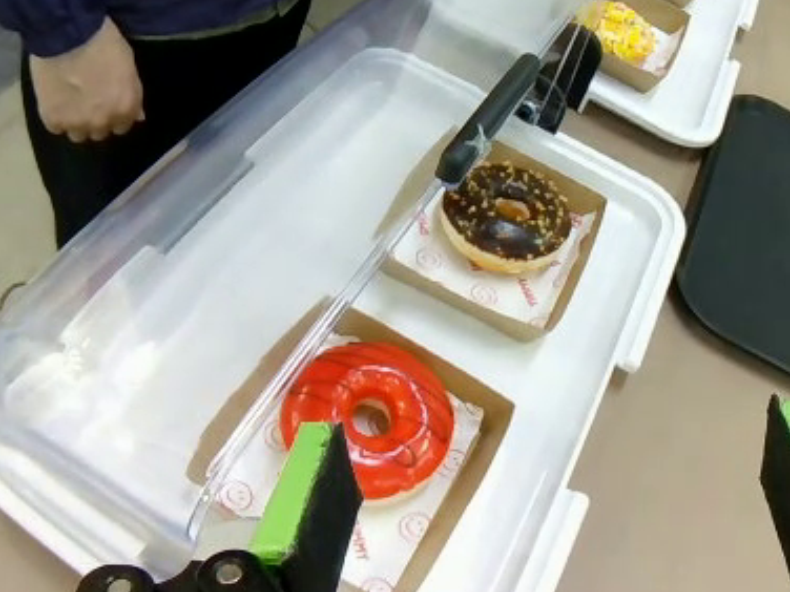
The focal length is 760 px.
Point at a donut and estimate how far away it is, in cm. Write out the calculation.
Location: (381, 381)
Opposite edges: (303, 370), (442, 462)
Size in pixels = √((442 − 303)² + (462 − 370)²) = 167 px
Actual size ≈ 9.0 cm
Depth = focal length × actual size / size in pixels = 760 × 9.0 / 167 = 41.0 cm
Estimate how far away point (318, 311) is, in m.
0.430
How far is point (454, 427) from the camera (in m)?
0.412
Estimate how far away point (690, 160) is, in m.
0.681
